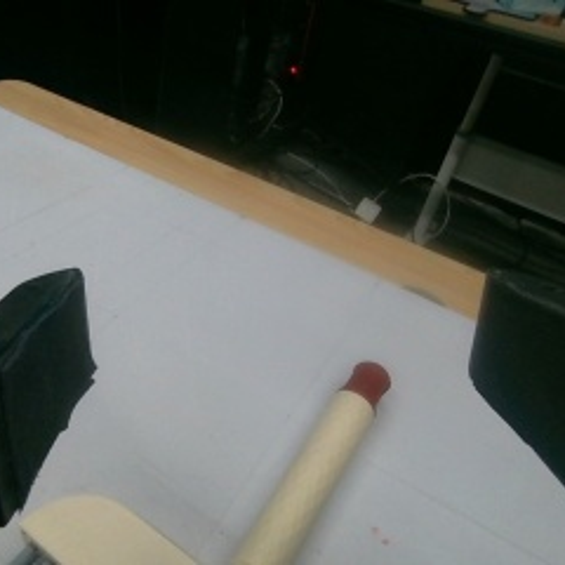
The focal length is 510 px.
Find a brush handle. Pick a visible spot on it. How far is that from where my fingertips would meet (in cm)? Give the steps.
Where the fingertips would meet: at (279, 312), depth ≈ 11.2 cm
Brush handle: at (276, 535), depth ≈ 20.6 cm
Forward = object depth - fingertip depth = 20.6 - 11.2 = 9.4 cm
Right of the fingertips ≈ 0.6 cm
Down from the fingertips ≈ 9.6 cm
Distance = √(forward² + right² + down²) = √(9.4² + 0.6² + 9.6²) = 13.4 cm
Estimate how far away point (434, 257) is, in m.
0.446
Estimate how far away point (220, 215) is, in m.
0.417
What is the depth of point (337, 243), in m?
0.441
